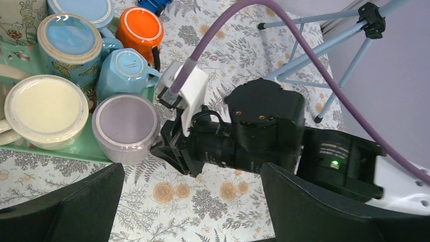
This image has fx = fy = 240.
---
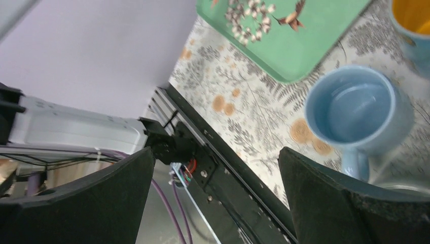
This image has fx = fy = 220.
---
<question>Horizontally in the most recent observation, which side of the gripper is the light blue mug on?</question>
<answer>Right.</answer>
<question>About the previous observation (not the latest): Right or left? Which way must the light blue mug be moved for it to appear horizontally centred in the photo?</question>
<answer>Right.</answer>
